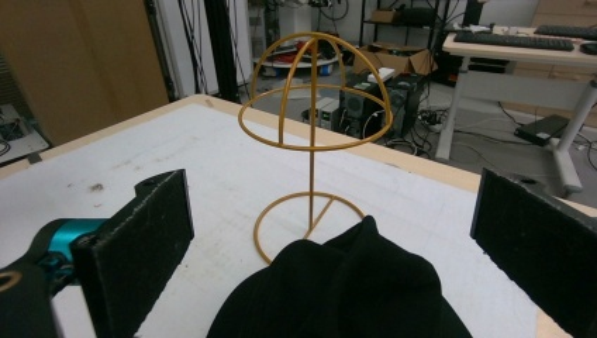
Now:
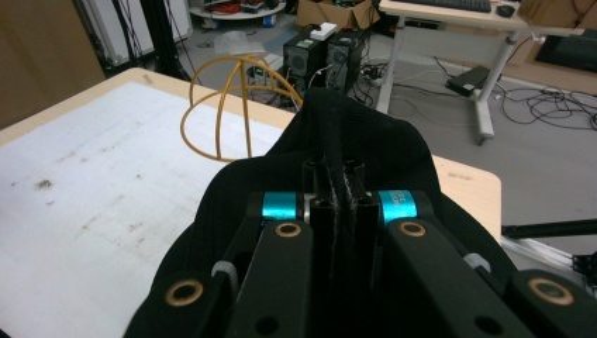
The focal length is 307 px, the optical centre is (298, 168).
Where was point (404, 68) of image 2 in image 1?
[466, 115]
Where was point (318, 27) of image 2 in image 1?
[376, 72]
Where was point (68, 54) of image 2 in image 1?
[144, 92]
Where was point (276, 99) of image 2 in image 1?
hidden
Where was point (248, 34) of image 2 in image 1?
[305, 81]
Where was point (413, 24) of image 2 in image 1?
[476, 68]
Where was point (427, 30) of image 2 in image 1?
[492, 74]
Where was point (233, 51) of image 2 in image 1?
[289, 95]
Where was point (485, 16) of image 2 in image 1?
[566, 54]
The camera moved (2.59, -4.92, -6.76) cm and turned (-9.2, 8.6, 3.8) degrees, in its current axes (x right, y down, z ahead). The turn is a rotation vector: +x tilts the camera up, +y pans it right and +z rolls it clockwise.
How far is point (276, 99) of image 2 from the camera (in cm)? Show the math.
Match in image 1: hidden, so can't triangulate
Estimated depth ≈ 195.6 cm
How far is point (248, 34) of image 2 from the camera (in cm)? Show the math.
Match in image 1: (305, 81)
Lens distortion: small
Without the rotation = (305, 81) rotated by (9.2, -8.6, -3.8) degrees = (250, 25)
Shift in y = 25 - 34 = -9 px, too small to triangulate
Estimated depth ≈ 284.5 cm
